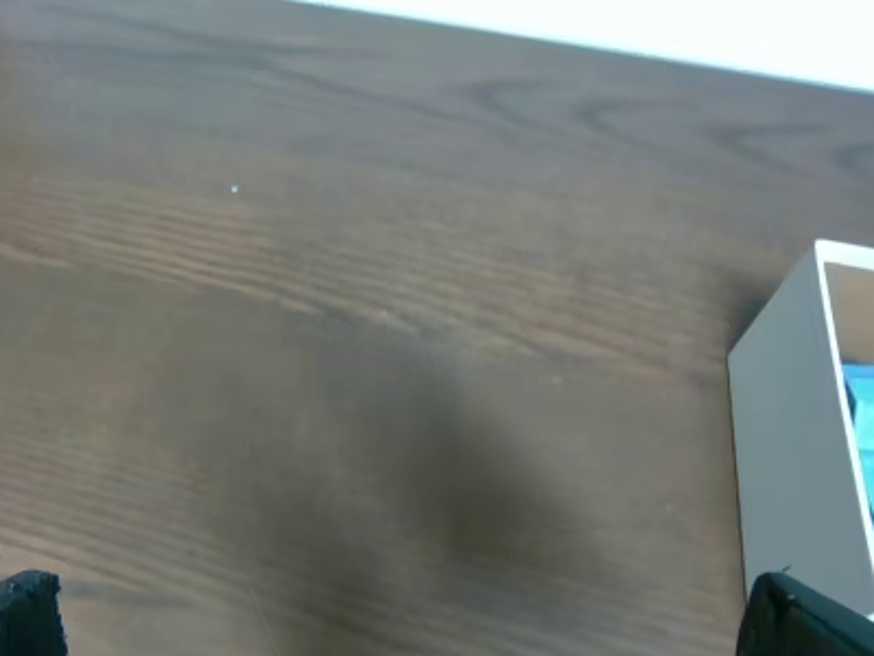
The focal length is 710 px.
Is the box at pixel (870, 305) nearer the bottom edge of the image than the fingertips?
No.
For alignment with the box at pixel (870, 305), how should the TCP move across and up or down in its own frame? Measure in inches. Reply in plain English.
You'd move 9.8 in to the right and 2.5 in down.
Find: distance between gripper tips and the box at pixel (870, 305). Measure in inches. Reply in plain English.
14.7 in.
